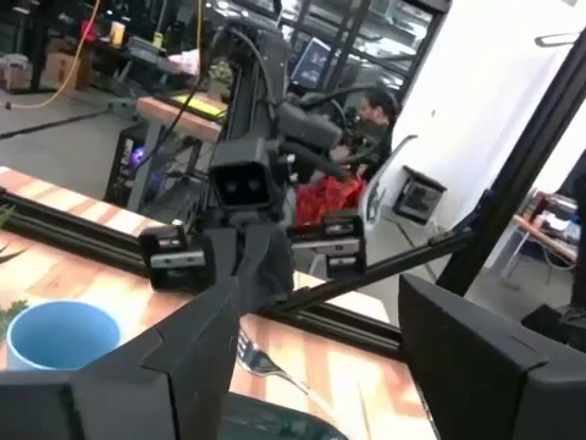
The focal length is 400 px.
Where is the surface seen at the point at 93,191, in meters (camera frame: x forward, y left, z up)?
(2.591, 1.334, 0.192)

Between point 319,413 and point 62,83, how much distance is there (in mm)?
4804

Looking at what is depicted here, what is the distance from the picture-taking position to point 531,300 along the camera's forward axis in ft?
13.779

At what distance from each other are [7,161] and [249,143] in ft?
9.352

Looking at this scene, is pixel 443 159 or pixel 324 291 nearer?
pixel 324 291

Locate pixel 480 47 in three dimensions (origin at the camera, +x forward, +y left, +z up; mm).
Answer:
(4654, -2178, 2012)

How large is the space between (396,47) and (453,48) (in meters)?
0.660

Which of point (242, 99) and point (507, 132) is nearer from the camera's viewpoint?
point (242, 99)

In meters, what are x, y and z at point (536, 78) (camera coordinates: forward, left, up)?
(4.658, -2.828, 1.640)

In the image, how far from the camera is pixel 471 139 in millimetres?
4956

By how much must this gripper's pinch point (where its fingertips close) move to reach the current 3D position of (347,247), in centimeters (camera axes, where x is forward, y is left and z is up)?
(19.5, -3.5, -0.1)

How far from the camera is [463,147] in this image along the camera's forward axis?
16.386 ft

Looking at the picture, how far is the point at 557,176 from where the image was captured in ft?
15.106

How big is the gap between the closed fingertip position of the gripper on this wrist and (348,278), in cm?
21.1

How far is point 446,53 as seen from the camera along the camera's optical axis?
15.557 feet

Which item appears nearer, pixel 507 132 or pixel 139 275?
pixel 139 275

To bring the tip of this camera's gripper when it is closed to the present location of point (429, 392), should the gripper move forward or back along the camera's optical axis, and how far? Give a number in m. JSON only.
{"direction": "back", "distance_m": 0.021}

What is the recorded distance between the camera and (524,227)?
3.761 metres

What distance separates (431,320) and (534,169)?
54.2 cm

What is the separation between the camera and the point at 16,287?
1.493 ft

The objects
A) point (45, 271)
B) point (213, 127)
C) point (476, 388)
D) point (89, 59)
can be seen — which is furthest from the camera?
point (89, 59)

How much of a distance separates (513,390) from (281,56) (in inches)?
13.27

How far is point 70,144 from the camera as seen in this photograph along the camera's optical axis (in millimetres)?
3118

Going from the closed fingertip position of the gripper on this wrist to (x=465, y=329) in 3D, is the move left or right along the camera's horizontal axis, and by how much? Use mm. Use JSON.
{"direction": "right", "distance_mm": 25}

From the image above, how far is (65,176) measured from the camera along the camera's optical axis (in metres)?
2.622

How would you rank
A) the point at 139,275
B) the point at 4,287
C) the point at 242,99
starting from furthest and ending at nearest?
the point at 139,275
the point at 4,287
the point at 242,99

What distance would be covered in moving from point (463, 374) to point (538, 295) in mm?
5041
